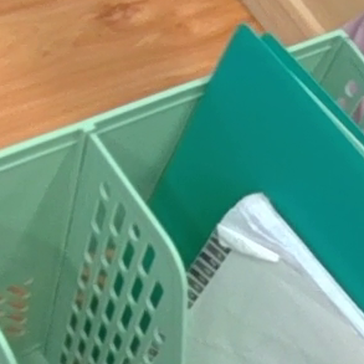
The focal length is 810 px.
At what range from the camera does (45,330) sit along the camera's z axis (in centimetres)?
56.1

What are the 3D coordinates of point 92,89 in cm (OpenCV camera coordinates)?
(-7.1, -7.7, 74.6)

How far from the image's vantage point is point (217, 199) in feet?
1.431

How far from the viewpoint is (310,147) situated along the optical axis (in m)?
0.374

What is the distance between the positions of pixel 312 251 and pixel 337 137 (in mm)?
63

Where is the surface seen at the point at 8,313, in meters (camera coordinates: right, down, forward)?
(-0.101, 0.080, 0.511)

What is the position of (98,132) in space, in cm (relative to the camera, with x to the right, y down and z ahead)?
(-3.5, -2.2, 39.3)

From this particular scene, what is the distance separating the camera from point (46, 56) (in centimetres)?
75.4

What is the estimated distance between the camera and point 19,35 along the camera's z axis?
2.493 feet

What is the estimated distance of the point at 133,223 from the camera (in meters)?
0.379

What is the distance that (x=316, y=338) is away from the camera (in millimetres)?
391

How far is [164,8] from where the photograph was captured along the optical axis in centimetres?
81.8

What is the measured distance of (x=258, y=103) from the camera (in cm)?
39.0
